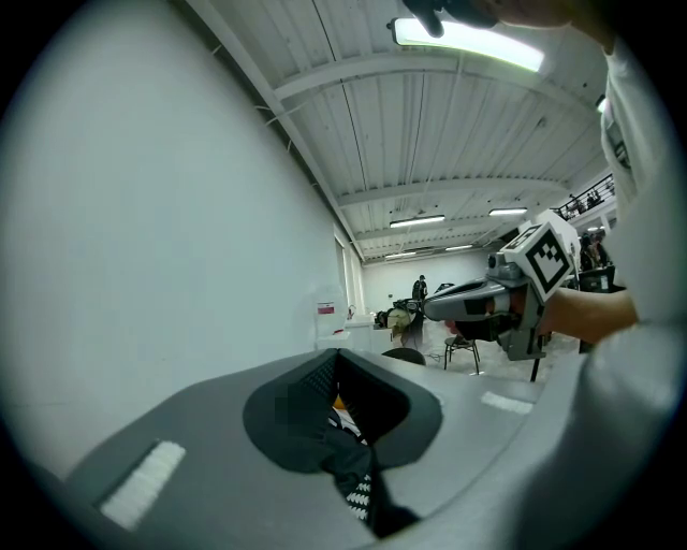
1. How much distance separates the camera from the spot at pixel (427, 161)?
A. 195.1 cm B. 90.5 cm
A
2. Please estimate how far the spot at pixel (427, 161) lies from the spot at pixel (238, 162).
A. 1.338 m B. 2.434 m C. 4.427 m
B
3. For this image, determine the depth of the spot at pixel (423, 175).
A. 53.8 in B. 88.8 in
B
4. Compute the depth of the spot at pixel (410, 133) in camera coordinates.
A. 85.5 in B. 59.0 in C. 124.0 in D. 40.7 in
B
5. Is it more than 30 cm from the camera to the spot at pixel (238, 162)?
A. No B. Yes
B
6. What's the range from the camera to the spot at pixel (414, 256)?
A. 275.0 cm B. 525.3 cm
B
